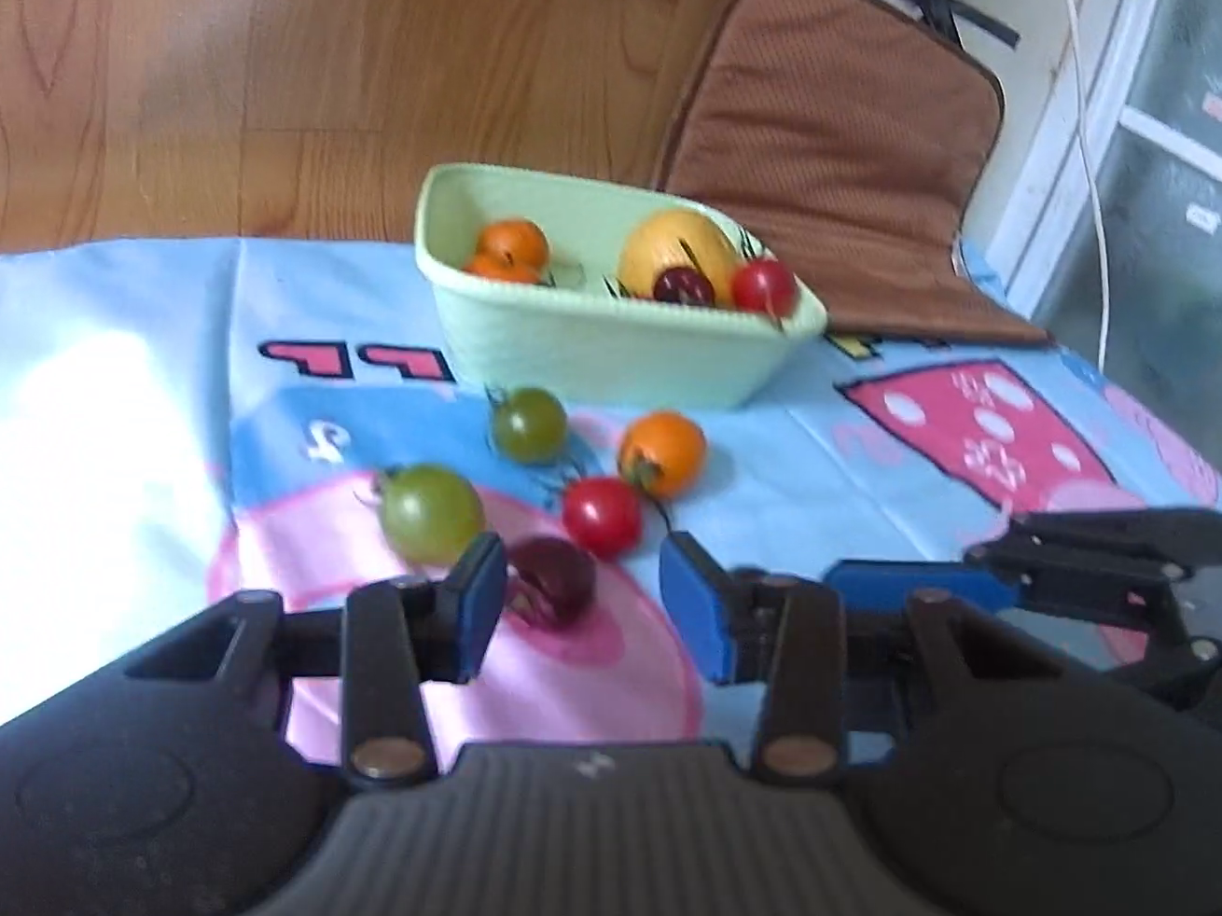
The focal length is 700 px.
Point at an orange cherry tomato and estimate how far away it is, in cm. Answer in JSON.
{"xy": [661, 451], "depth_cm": 23.0}
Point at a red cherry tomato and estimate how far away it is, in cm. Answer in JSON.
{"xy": [600, 510], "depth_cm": 20.4}
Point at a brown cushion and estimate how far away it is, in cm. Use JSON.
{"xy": [838, 127], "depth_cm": 49.9}
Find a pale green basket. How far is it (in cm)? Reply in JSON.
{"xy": [578, 341], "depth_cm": 25.6}
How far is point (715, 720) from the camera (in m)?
0.169
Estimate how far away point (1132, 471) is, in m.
0.365
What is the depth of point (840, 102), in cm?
48.3
